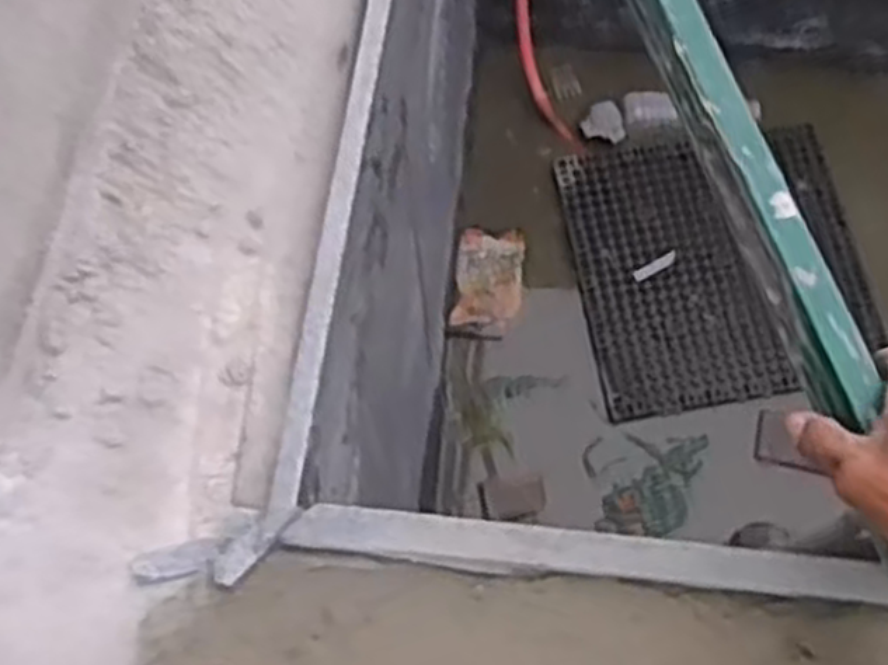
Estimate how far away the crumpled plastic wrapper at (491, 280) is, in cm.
198.2
